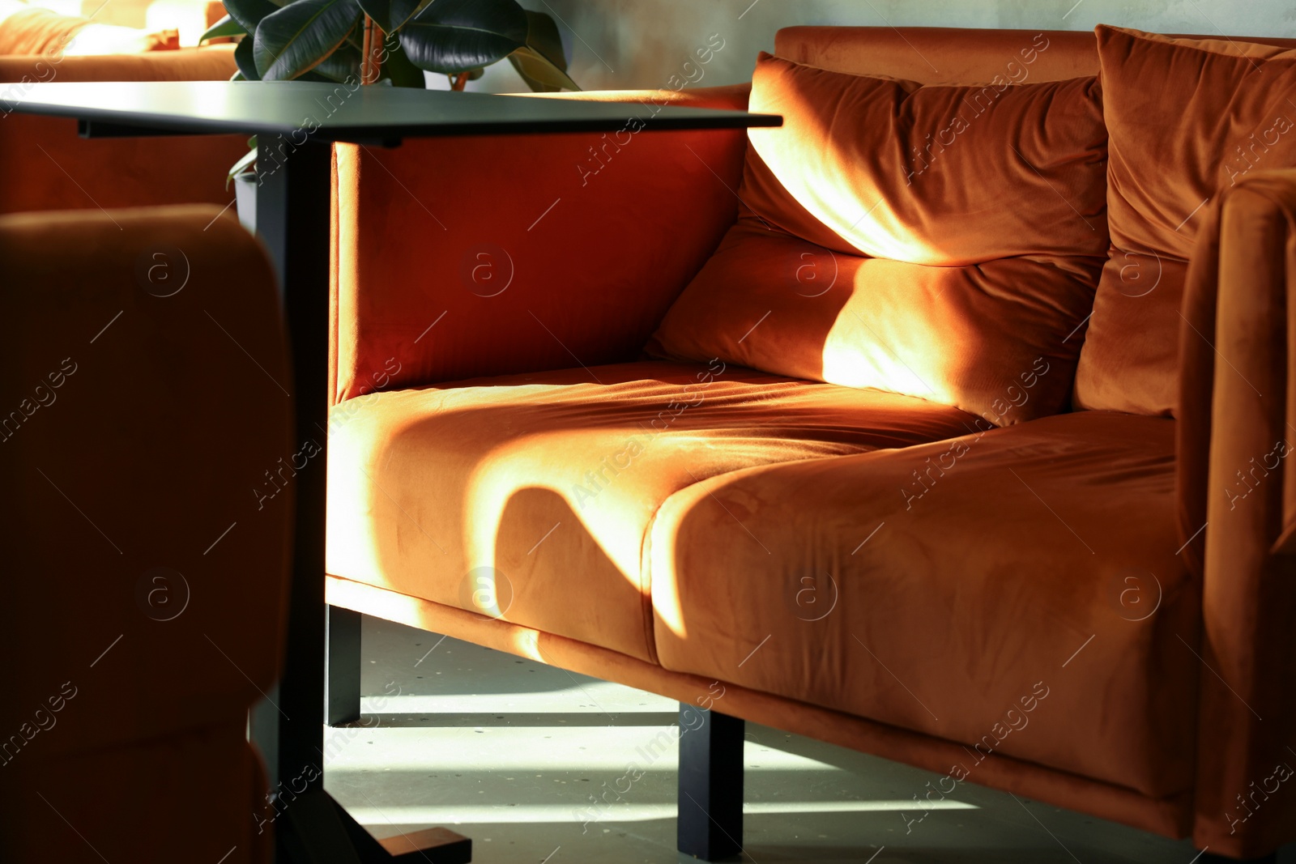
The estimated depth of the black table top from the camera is 186 centimetres.
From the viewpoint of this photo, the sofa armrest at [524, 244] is 275 centimetres away.
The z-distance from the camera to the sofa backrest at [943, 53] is 286 centimetres.
